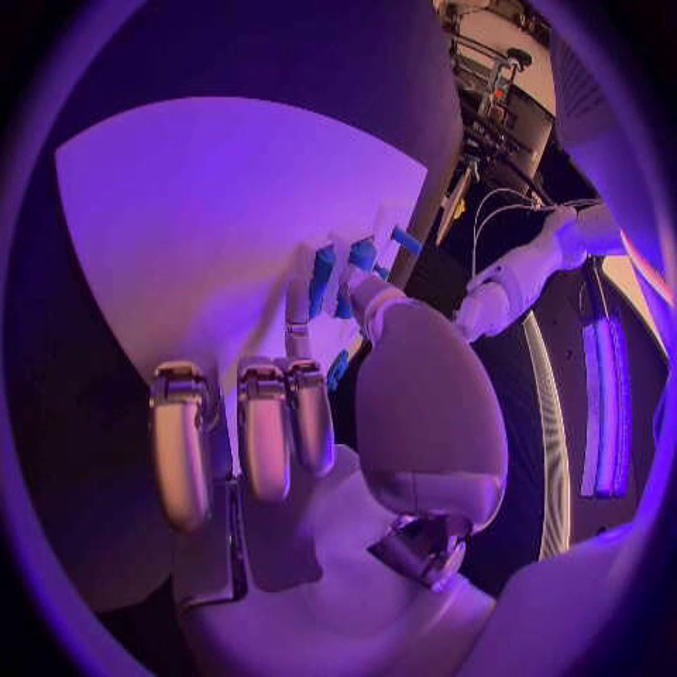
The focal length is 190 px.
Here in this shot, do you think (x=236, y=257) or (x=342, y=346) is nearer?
(x=236, y=257)

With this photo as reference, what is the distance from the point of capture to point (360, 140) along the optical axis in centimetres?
11.1

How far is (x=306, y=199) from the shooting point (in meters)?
0.106

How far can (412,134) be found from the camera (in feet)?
0.528

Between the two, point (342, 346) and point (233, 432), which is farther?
point (342, 346)

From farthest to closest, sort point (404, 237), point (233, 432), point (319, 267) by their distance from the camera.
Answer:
point (404, 237)
point (233, 432)
point (319, 267)

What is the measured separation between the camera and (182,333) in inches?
3.08

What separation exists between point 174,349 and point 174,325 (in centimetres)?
1.2

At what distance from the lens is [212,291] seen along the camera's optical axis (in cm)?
8.4

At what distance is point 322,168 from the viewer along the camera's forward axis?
0.332ft

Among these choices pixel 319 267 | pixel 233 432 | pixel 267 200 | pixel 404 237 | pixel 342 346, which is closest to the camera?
pixel 267 200

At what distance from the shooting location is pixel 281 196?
0.297 ft

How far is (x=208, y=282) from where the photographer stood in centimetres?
8.0

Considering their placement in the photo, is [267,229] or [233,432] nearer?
[267,229]

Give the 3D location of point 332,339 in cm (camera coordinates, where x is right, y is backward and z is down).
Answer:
(-0.2, -27.4, 0.2)

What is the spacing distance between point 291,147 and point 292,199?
0.081ft

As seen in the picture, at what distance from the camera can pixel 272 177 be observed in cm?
8.0

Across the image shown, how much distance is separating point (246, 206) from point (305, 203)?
42 millimetres

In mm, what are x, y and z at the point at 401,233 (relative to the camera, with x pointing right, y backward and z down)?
(93, -235, -115)

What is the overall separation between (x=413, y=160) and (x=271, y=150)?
22.1 cm

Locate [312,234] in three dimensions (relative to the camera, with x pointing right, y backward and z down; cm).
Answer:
(-1.5, -12.7, -5.9)

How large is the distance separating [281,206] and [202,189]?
46mm

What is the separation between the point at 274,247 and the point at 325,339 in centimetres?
15.2
